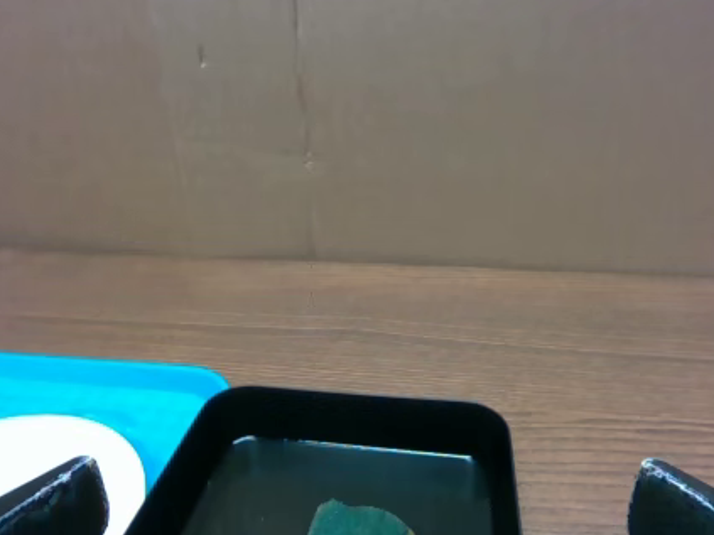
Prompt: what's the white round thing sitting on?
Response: a bright blue tray

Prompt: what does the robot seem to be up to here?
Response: picking up or placing a green object

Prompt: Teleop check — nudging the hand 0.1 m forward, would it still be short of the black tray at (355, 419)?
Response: Yes.

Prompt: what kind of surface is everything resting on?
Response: it's all on a brown wood-grain surface with a plain brownish panel behind it.

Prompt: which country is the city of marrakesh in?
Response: morocco

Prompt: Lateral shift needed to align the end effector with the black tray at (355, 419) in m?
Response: Left: 0.008 m.

